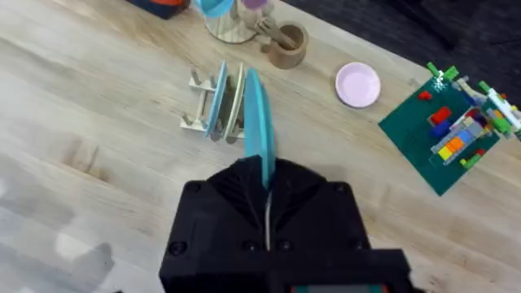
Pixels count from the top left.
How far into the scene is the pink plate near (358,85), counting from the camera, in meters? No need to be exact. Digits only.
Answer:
0.51
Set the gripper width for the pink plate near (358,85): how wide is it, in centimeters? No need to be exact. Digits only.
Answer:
8
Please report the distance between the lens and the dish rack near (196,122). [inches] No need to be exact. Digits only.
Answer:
19
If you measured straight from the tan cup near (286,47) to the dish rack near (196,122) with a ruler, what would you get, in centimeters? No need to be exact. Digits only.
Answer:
19
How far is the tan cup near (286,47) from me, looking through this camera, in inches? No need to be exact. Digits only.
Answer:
19
